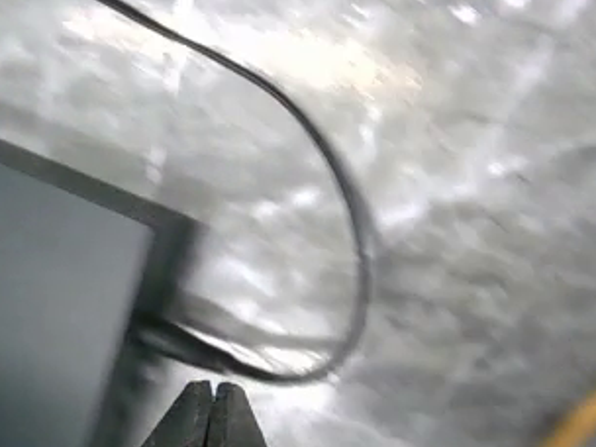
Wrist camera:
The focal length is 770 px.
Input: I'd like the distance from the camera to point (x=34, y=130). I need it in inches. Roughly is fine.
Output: 8 inches.
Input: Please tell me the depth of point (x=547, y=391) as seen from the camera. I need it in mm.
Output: 184 millimetres.
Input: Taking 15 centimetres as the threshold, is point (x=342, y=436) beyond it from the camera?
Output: Yes.
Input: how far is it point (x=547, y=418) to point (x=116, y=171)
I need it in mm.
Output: 127 millimetres.
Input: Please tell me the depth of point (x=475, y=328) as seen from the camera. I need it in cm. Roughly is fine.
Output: 19 centimetres.
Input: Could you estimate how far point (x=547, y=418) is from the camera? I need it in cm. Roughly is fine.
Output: 18 centimetres.
